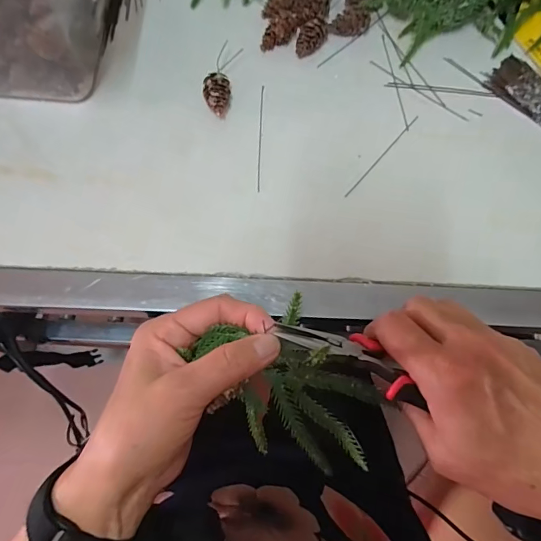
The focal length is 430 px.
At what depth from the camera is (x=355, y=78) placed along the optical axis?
0.376 meters

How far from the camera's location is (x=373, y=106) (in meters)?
0.369

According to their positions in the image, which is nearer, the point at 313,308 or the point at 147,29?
the point at 313,308

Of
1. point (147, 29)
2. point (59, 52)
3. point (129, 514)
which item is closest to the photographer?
point (129, 514)

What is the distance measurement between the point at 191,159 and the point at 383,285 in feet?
0.617

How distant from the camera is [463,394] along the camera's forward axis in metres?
0.207

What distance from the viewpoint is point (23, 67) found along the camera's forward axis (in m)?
0.329

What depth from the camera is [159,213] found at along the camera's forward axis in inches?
13.88

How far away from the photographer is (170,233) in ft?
1.129

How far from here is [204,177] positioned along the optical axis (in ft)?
1.166

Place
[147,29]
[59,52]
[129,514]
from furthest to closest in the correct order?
[147,29] > [59,52] > [129,514]

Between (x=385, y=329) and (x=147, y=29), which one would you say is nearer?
(x=385, y=329)

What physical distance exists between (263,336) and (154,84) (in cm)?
26.1

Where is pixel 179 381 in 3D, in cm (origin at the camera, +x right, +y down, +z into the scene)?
(-4.7, 5.7, 22.0)

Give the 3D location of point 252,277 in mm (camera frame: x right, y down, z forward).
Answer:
(-14, 5, 326)

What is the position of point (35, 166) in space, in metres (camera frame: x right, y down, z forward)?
(-0.196, -0.087, 0.357)

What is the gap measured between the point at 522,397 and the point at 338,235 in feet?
0.569

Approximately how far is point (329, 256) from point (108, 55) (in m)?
0.261

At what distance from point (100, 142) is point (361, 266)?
241mm

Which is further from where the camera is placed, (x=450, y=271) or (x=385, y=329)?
(x=450, y=271)

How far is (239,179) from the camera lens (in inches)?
13.82

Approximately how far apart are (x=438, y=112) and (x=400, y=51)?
0.069 meters

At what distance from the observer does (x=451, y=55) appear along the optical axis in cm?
38.3
